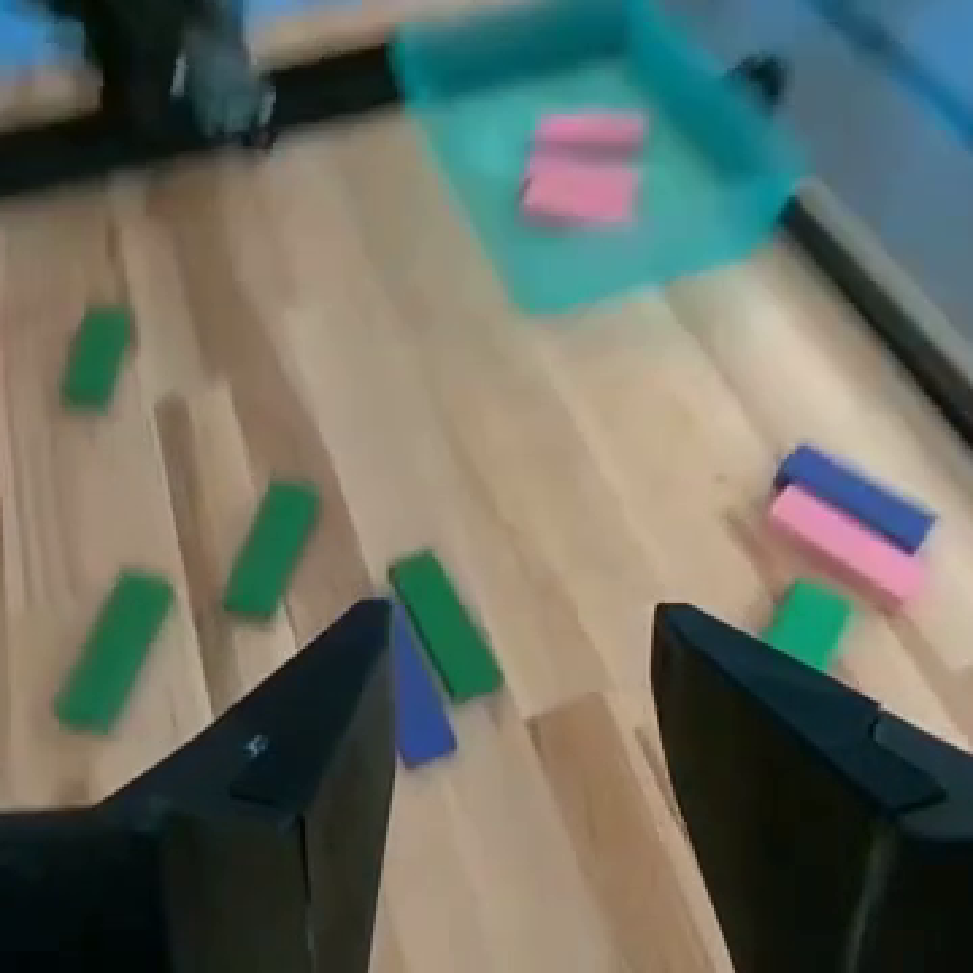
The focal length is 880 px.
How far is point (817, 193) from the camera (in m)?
0.569
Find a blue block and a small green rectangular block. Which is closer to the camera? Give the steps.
Blue block: at (812, 471), depth ≈ 44.4 cm
Small green rectangular block: at (812, 617), depth ≈ 40.0 cm
Depths: 40.0 < 44.4
Closer to the camera: small green rectangular block
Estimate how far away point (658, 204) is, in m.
0.585
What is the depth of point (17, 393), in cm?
51.3
